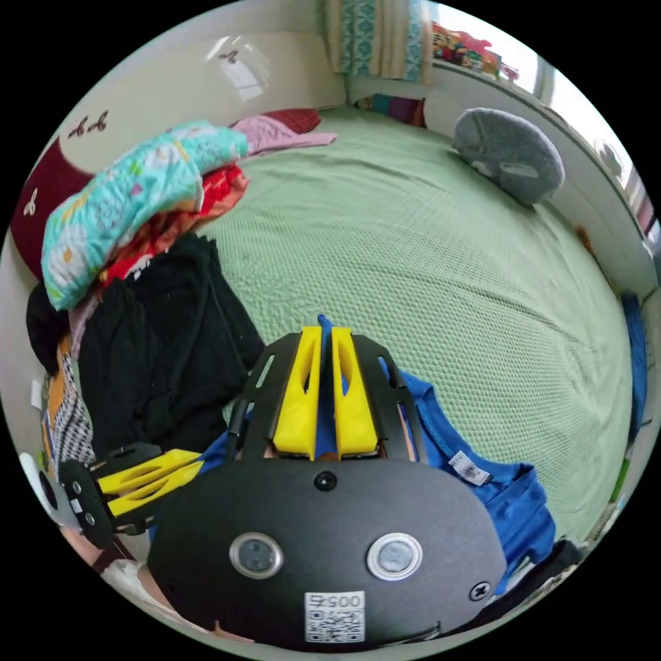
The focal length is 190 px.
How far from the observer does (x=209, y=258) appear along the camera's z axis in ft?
0.72

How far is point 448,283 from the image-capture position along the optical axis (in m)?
0.21

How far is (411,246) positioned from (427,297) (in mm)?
85

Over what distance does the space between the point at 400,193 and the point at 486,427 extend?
40.0 centimetres

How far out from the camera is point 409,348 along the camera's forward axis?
0.19m

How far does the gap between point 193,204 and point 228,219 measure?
0.09 metres

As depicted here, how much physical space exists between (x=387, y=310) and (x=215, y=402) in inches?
7.88

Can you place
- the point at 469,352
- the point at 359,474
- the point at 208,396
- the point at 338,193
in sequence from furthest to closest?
1. the point at 338,193
2. the point at 469,352
3. the point at 208,396
4. the point at 359,474

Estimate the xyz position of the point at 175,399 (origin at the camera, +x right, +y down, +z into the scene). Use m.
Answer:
(-0.150, 0.062, 0.141)

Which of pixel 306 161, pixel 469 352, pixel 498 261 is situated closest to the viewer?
pixel 469 352

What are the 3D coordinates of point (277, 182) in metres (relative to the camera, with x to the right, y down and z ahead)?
(-0.122, -0.335, 0.336)

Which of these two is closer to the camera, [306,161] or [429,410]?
[429,410]

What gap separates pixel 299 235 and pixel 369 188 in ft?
0.61

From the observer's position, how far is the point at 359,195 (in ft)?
0.97

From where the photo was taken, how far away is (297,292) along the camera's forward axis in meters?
0.22

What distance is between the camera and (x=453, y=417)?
6.33 inches

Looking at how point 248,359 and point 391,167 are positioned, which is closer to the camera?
point 248,359

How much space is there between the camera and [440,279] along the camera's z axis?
217 mm

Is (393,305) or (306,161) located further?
(306,161)

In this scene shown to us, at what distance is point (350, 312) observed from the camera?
8.09 inches

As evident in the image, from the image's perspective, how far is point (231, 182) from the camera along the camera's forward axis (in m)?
0.34

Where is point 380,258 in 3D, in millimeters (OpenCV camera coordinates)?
(62, -97, 231)

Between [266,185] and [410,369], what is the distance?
454mm
